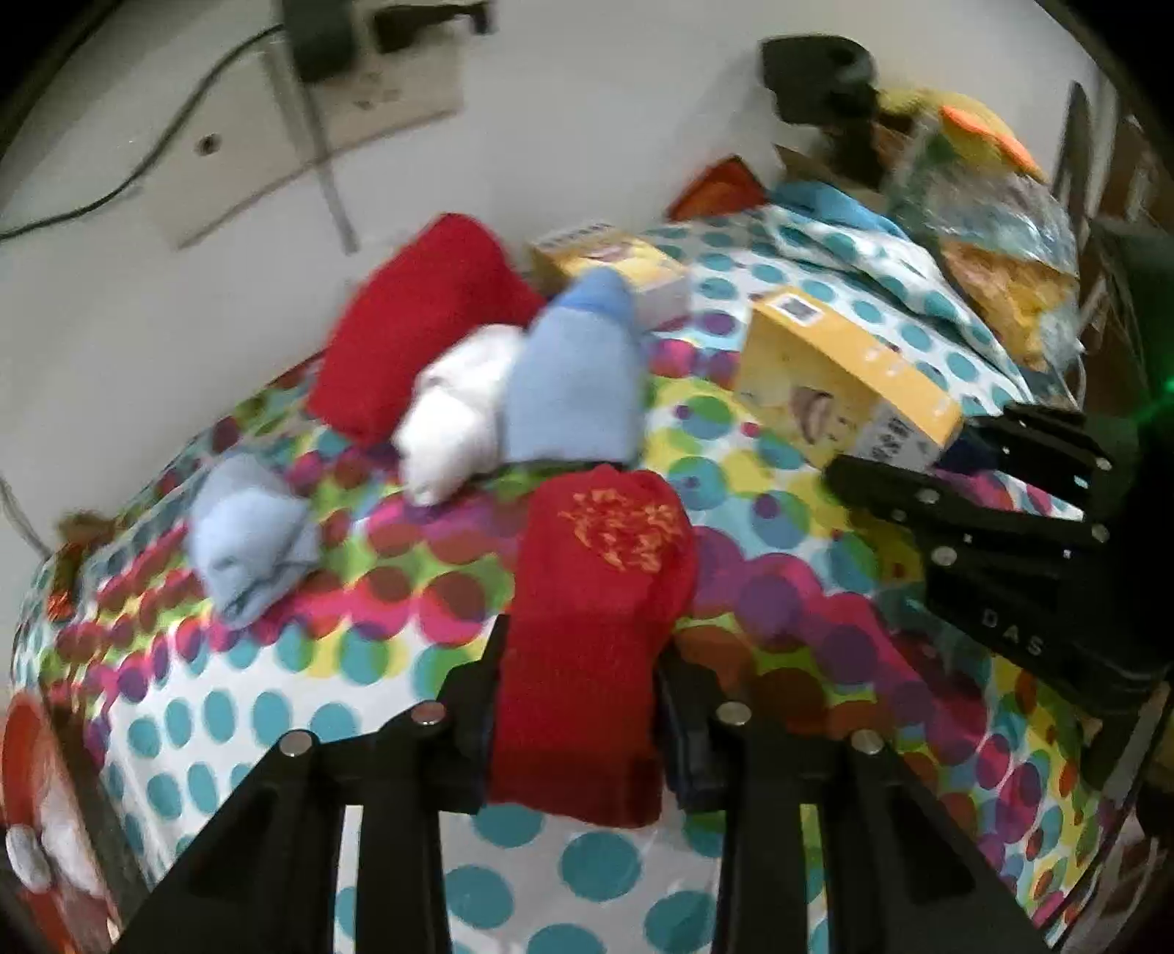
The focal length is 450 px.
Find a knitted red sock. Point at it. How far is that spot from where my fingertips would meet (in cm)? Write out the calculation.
Where the fingertips would meet: at (578, 623), depth ≈ 13.1 cm
Knitted red sock: at (605, 581), depth ≈ 10.2 cm
Ahead = object depth - fingertip depth = 10.2 - 13.1 = -2.9 cm
Right of the fingertips ≈ 0.6 cm
Down from the fingertips ≈ -1.7 cm
Distance = sqrt(ahead^2 + right^2 + down^2) = sqrt((-2.9)^2 + 0.6^2 + (-1.7)^2) = 3.4 cm
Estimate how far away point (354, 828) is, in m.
0.11
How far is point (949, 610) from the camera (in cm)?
8.5
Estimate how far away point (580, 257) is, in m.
0.21
